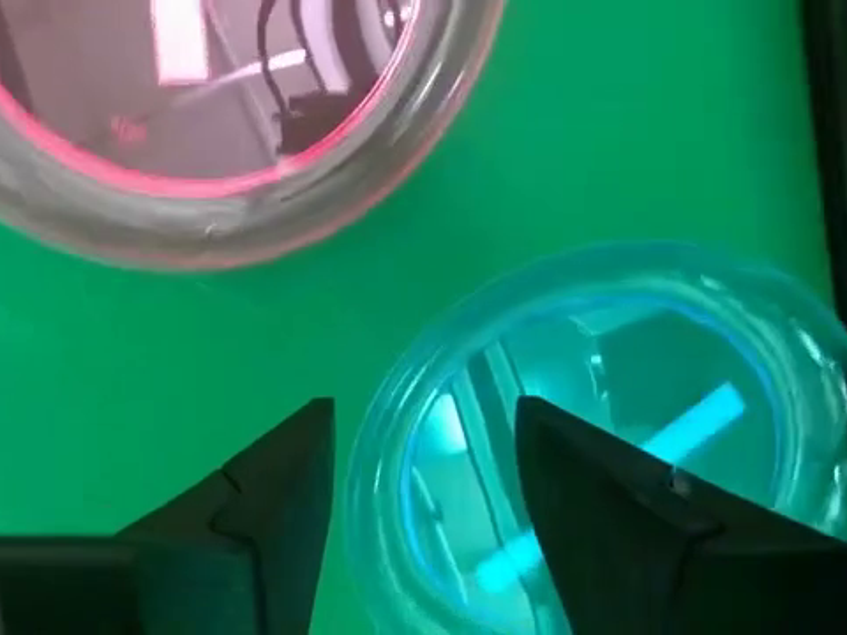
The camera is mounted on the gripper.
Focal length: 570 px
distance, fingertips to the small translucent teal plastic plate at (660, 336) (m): 0.105
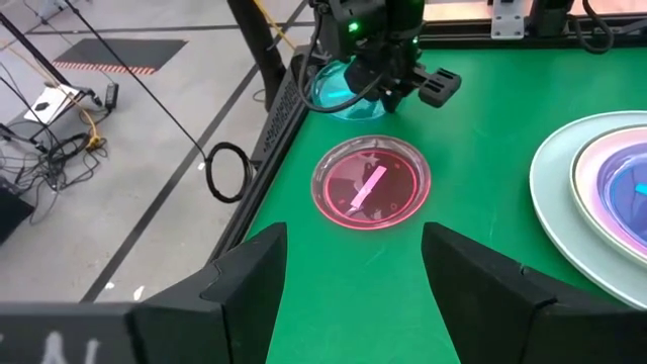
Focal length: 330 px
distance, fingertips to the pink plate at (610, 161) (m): 0.386
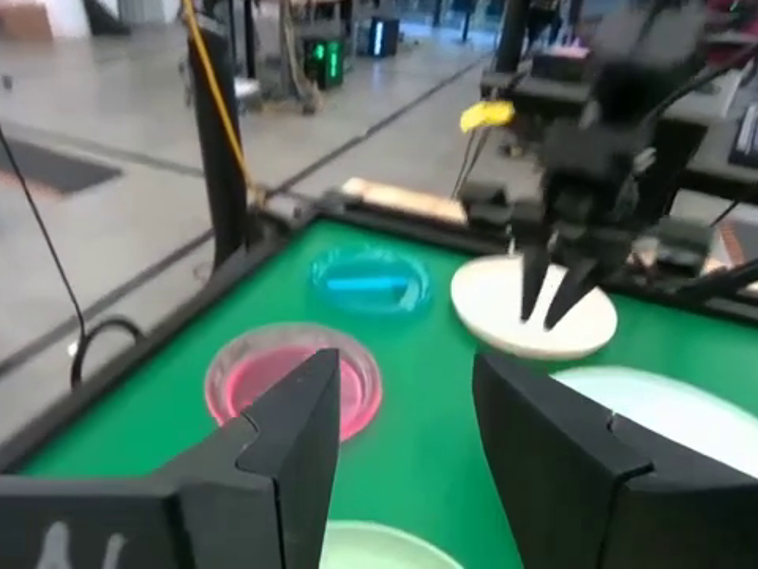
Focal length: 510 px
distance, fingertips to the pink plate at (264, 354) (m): 0.403
